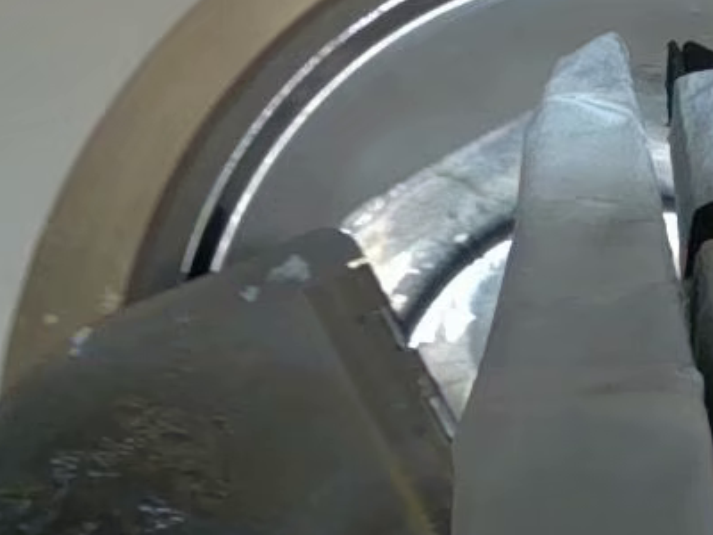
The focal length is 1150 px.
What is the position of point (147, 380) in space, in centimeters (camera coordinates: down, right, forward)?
(2.4, -4.5, 27.4)

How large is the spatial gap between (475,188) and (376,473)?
7.0cm

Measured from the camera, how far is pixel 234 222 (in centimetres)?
29.2

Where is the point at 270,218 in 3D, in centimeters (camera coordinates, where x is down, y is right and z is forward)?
(-1.3, -2.0, 29.1)

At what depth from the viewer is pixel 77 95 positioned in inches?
12.43

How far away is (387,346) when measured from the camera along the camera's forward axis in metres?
0.275

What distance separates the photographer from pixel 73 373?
0.900 feet

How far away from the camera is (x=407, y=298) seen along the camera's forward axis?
0.279m

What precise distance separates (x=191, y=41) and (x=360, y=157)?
0.054 meters

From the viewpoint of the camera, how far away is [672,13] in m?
0.283

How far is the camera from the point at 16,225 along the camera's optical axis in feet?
1.018

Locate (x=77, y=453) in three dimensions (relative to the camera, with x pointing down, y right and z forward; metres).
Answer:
(0.039, -0.058, 0.269)

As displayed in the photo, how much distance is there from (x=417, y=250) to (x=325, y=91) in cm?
5.0

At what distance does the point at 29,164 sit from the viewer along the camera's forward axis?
0.314 m

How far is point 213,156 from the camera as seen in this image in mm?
295
